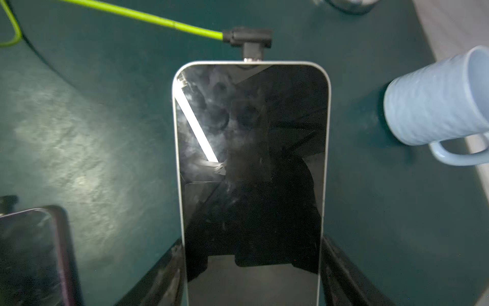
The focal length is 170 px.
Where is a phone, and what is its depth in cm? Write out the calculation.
Location: (252, 110)
Edge pixels: (179, 183), (324, 182)
Apparent size = √((324 − 179)² + (183 − 182)²) = 145 px
Actual size ≈ 7.1 cm
Distance from the camera = focal length × actual size ÷ apparent size = 170 × 7.1 ÷ 145 = 8.3 cm
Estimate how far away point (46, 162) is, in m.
0.147
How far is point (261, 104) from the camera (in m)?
0.079
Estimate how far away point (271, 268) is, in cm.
8.8
